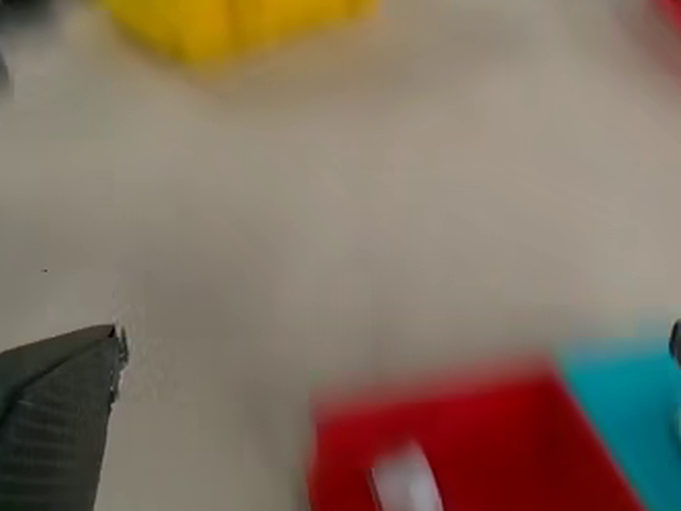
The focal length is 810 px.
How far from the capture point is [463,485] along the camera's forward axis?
24.4 centimetres

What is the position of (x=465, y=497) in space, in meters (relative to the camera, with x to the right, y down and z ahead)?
(0.038, 0.074, 0.240)

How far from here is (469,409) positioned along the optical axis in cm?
23.9

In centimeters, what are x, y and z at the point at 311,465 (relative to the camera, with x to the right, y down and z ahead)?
(-0.8, 6.2, 23.5)

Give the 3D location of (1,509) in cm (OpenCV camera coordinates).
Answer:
(-2.8, 2.1, 6.6)

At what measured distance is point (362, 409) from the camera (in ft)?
0.750

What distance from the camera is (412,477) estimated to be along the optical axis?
23.4 cm

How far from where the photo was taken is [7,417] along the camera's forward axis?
0.227ft

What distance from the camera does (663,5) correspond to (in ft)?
1.752

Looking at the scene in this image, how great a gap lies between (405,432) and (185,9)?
0.285m

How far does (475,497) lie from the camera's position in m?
0.240

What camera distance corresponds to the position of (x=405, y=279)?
1.075 ft

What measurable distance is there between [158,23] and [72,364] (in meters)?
0.394

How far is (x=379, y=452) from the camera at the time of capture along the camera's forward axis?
0.238 meters
